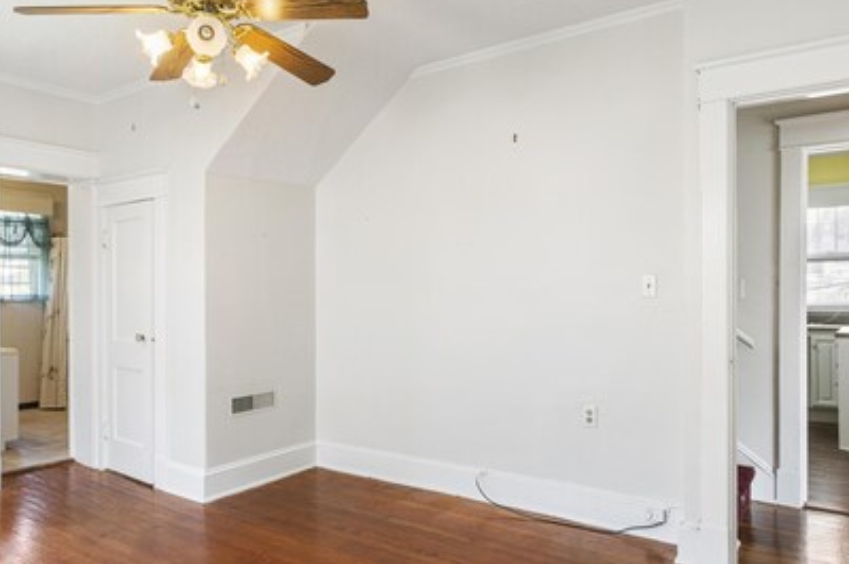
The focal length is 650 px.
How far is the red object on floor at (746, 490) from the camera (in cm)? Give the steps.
Opposite edges: (746, 464), (746, 523)
True span ≈ 31.9 cm
Span in pixels = 523 − 464 = 59 px
Depth = focal length × true span ÷ span in pixels = 650 × 31.9 ÷ 59 = 351.4 cm
